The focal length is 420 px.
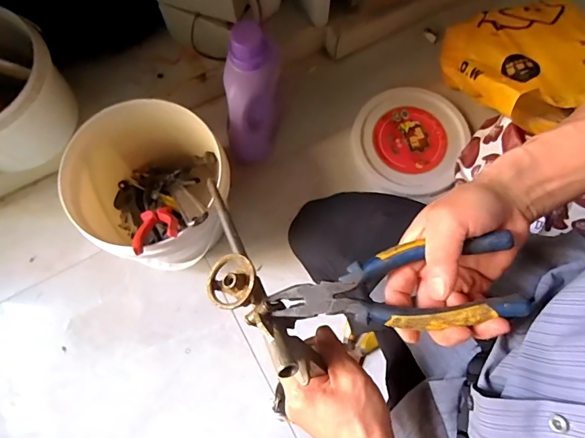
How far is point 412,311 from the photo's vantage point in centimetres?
33.0

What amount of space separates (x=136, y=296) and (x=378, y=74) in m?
0.642

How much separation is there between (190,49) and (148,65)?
87mm

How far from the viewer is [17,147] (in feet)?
2.098

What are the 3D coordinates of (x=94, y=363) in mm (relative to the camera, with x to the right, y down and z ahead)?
(-340, 249, 717)

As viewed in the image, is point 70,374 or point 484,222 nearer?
point 484,222

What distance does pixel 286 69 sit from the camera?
0.800 metres

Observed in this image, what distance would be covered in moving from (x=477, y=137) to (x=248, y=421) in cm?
63.3

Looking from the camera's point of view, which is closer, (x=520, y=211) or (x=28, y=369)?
(x=520, y=211)

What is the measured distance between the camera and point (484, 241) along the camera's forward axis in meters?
0.317

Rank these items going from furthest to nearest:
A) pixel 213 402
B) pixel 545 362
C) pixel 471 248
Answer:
pixel 213 402 → pixel 471 248 → pixel 545 362

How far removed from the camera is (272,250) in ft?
2.436

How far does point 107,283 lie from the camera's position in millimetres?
740

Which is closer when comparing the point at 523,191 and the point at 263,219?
the point at 523,191

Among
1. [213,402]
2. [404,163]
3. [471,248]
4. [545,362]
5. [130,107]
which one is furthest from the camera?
[404,163]

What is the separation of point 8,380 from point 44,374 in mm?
62

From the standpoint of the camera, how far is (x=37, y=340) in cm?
72.5

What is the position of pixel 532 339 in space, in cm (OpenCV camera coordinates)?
(17.3, 8.7, 30.1)

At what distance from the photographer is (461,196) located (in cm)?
31.4

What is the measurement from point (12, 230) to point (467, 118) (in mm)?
894

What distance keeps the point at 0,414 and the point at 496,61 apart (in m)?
1.005

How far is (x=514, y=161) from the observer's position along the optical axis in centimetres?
33.7

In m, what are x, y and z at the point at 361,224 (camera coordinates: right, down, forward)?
(0.096, 0.008, 0.576)
